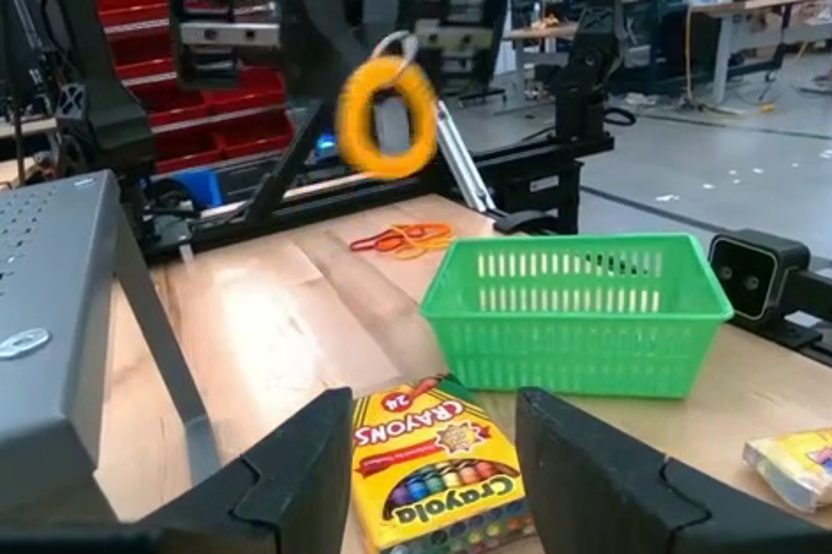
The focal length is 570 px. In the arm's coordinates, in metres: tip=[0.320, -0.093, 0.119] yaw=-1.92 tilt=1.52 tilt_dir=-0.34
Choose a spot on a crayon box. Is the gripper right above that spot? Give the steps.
Crayon box: pixel (432, 480)
Going straight down, the gripper lands: below the image
Error right in the image ≈ -0.009 m
Error up in the image ≈ 0.100 m
Image right, in the arm's axes = (cos(yaw), sin(yaw)) = (cos(-1.92), sin(-1.92)) = (-0.342, -0.940)
Image up, in the arm's axes = (-sin(yaw), cos(yaw)) = (0.940, -0.342)
Move = error right × image right + error up × image up = -0.009 × (-0.342, -0.940) + 0.100 × (0.940, -0.342) = (0.097, -0.026) m
Target = tip + move = (0.320, -0.093) + (0.097, -0.026) = (0.417, -0.119) m
Distance to move = √(0.097² + (-0.026)²) = 0.100 m
Lined up (within 0.02 m)? 0.100 ≥ 0.02, so no
